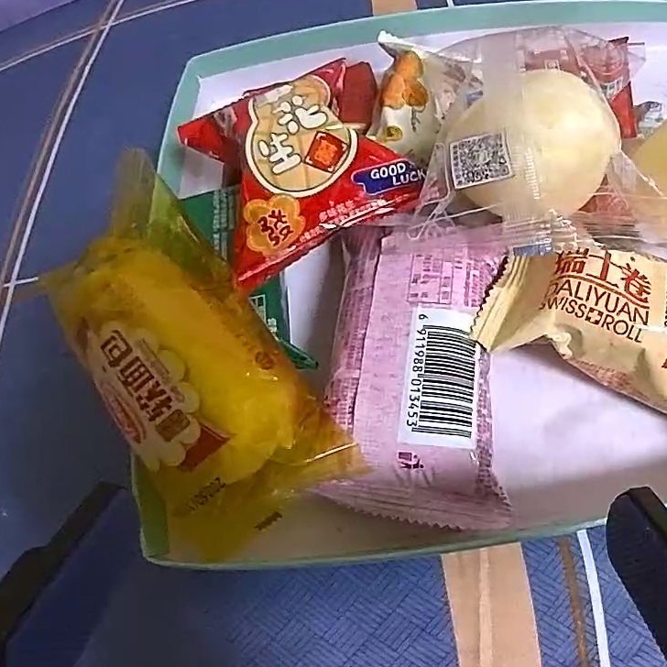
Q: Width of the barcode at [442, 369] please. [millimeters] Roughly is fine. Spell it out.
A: Twenty millimetres
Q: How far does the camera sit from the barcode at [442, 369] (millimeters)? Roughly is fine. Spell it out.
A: One hundred fifty-three millimetres
